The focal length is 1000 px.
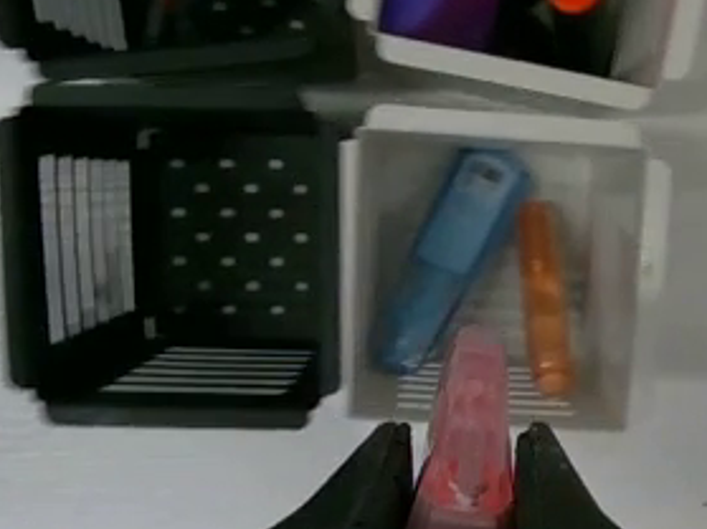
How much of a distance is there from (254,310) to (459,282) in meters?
0.081

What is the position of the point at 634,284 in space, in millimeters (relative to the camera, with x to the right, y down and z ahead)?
(73, 5, 252)

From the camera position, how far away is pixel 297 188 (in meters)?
0.359

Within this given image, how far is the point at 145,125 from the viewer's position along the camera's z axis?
1.163ft

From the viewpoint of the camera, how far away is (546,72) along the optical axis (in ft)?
0.804

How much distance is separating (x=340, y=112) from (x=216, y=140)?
4.19 inches

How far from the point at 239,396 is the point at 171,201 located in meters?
0.112

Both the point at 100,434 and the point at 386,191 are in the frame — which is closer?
the point at 386,191

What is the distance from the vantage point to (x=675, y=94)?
1.134 ft

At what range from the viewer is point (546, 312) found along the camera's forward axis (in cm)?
30.8

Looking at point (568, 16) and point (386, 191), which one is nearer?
point (568, 16)

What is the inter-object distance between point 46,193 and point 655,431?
222 mm

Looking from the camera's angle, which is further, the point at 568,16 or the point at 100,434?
the point at 100,434

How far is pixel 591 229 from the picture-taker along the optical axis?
34.3 cm

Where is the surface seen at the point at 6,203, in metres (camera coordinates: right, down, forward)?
(-0.084, -0.015, 0.260)

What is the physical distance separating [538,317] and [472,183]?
0.053 m

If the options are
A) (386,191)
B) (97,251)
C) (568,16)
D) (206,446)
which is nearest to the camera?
(568,16)

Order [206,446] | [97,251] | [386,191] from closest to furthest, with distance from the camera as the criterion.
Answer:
[97,251]
[386,191]
[206,446]

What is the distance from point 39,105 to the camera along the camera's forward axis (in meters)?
0.258

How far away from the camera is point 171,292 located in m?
0.365

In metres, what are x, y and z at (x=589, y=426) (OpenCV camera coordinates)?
(0.062, 0.043, 0.255)

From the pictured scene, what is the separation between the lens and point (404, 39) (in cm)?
24.8

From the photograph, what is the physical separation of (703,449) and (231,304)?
18.1 cm
